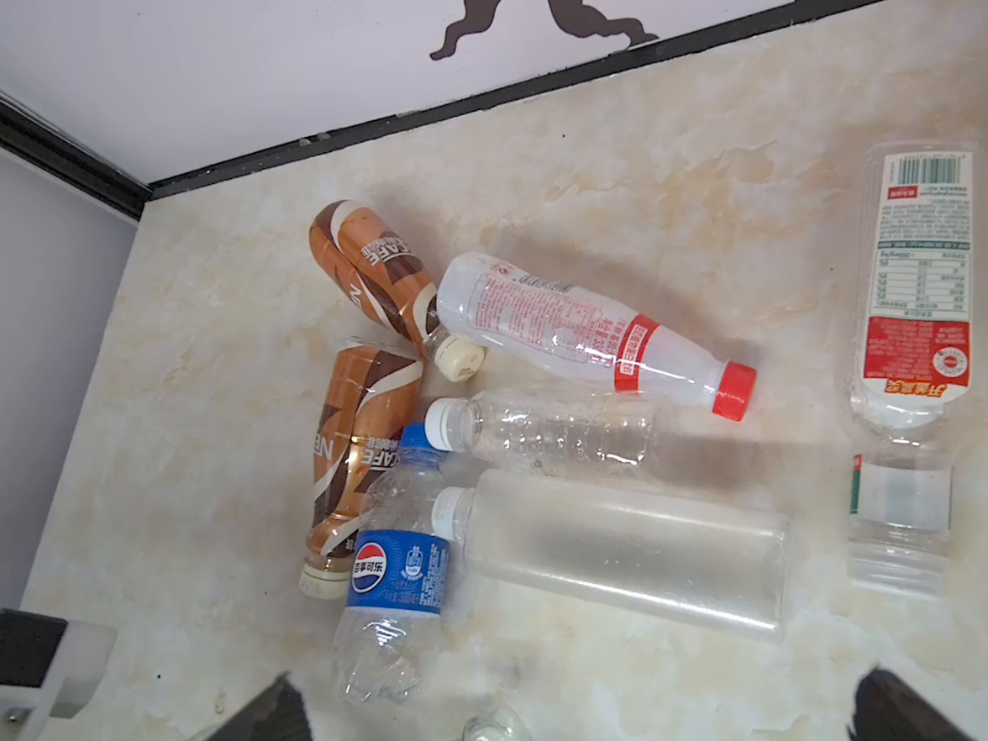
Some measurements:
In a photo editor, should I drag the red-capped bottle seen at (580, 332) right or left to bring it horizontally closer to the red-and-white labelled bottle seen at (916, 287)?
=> right
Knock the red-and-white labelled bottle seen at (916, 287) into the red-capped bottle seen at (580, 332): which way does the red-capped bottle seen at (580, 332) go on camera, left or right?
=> left
